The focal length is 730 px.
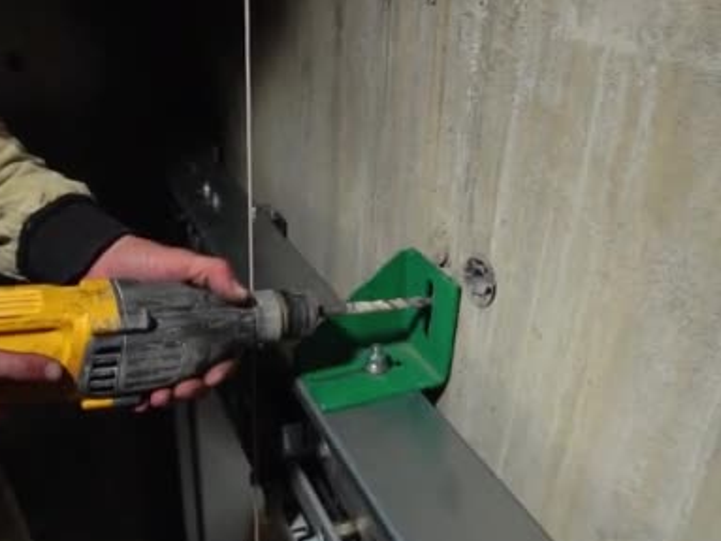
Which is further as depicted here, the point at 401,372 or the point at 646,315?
the point at 401,372

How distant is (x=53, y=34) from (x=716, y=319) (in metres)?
1.06

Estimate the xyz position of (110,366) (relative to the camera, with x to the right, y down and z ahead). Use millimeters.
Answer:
(-191, 73, 542)

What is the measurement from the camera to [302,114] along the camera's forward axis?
2.57ft

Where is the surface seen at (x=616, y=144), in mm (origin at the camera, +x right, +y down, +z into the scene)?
(135, -67, 395)

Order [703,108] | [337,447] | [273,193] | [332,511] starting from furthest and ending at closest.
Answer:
1. [273,193]
2. [332,511]
3. [337,447]
4. [703,108]

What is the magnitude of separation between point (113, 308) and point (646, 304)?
364 millimetres

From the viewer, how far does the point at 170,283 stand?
0.58 metres

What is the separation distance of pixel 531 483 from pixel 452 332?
0.13 metres

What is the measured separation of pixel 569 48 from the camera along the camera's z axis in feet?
1.35

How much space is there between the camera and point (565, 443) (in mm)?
481

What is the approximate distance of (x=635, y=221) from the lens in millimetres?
393

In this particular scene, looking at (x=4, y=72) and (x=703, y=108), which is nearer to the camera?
(x=703, y=108)

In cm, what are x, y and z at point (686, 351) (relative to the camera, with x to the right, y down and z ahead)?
(16, 4, 38)

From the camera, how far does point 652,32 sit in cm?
36

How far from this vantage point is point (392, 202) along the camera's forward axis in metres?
0.63

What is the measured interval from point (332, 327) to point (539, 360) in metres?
0.21

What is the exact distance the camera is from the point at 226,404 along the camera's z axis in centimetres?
96

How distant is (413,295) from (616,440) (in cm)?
22

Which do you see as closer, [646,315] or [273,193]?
[646,315]

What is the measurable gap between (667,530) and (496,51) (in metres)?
0.30

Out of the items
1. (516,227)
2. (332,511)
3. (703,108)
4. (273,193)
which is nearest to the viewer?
(703,108)

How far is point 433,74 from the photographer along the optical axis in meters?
0.54
